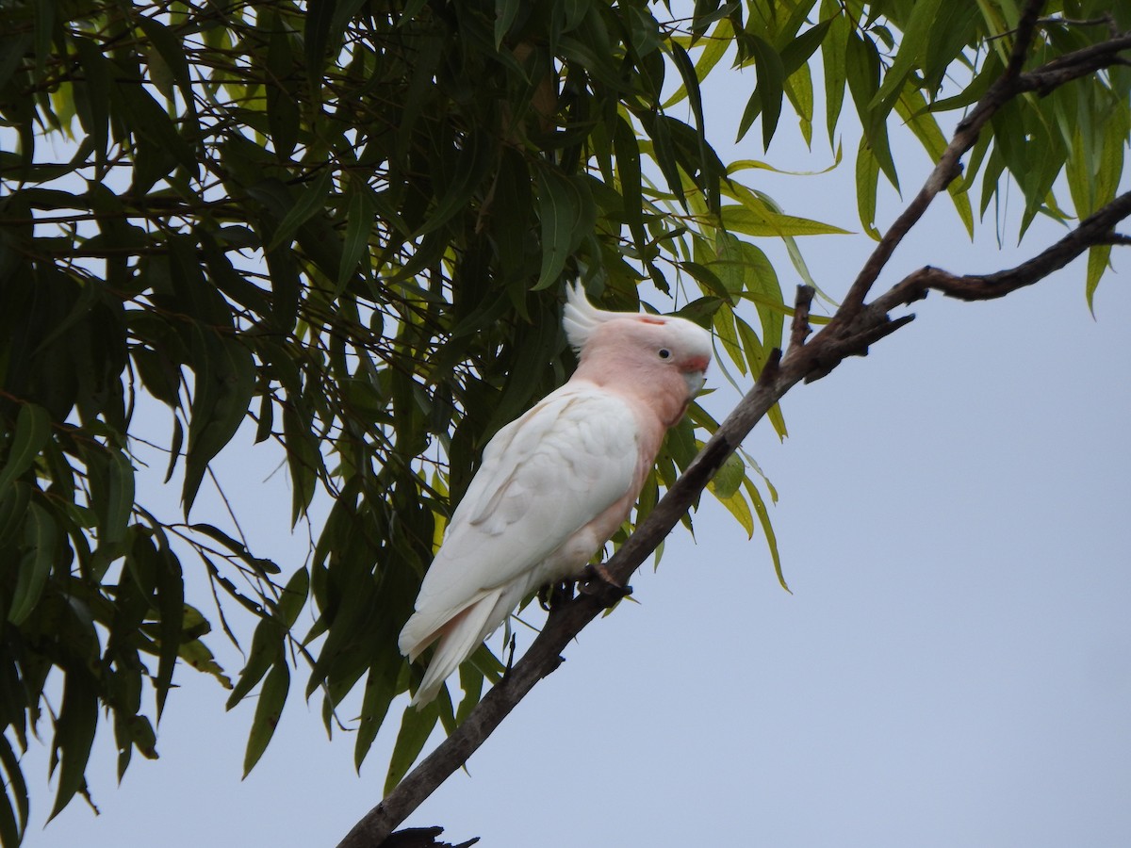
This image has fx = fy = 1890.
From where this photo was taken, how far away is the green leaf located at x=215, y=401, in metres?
1.517

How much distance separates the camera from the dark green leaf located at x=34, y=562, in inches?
57.3

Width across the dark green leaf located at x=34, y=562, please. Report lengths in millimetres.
24

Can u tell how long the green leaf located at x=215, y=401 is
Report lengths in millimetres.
144

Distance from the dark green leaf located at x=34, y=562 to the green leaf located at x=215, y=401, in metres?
0.189

